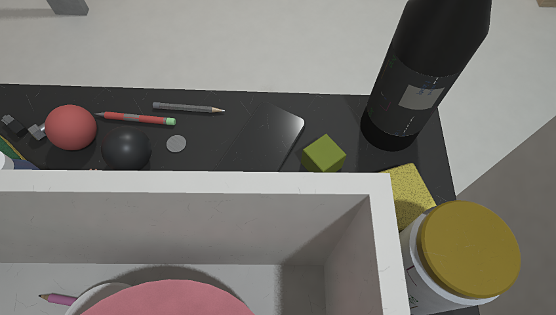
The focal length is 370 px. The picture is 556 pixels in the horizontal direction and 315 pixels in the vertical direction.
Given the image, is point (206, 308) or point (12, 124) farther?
point (12, 124)

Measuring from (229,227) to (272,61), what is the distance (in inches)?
55.36

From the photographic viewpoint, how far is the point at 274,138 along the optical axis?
1.564ft

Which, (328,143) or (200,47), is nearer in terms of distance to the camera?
(328,143)

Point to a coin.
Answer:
(176, 144)

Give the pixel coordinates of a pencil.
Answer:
[185, 107]

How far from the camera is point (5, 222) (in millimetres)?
270

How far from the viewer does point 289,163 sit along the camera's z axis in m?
0.470

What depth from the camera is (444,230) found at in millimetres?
291

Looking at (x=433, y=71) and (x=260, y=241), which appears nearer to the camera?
(x=260, y=241)

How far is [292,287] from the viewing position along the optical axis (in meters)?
0.398

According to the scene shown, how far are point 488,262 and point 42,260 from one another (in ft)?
1.403

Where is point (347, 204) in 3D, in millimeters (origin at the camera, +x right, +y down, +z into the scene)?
(44, 30, 231)

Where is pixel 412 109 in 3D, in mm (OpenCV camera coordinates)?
(145, -51, 395)

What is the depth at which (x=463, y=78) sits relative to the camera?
1573mm

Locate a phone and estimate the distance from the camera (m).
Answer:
(263, 141), 0.474 m

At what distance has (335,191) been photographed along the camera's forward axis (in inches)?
8.52

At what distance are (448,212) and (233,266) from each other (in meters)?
0.230

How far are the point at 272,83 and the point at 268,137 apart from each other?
1.107 meters

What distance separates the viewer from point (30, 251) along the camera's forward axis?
35.5 centimetres

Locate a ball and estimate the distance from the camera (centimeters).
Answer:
(70, 127), 43.1 centimeters
